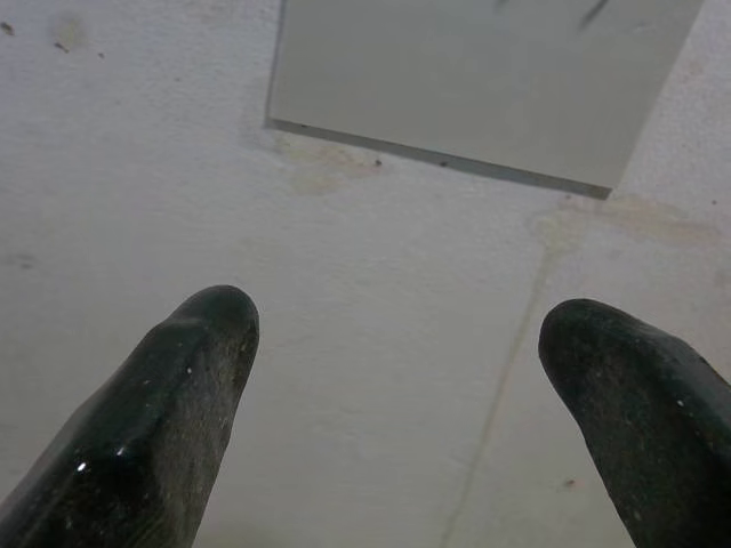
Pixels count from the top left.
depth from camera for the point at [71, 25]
The z-distance from the camera to the point at [71, 25] is 0.326 m.

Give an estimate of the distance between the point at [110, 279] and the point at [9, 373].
In the real scene, the point at [110, 279] and the point at [9, 373] are separated by 0.151 m, point to point.

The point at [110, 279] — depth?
The point at [110, 279] lies at roughly 0.411 m from the camera.

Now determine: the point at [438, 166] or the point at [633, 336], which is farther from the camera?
Given the point at [438, 166] and the point at [633, 336], the farther one from the lens is the point at [438, 166].

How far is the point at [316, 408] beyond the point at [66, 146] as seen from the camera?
Along the optical axis, the point at [316, 408] is offset behind the point at [66, 146] by 0.130 m.

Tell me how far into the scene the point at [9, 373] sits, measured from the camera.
The point at [9, 373] sits 0.443 m from the camera.

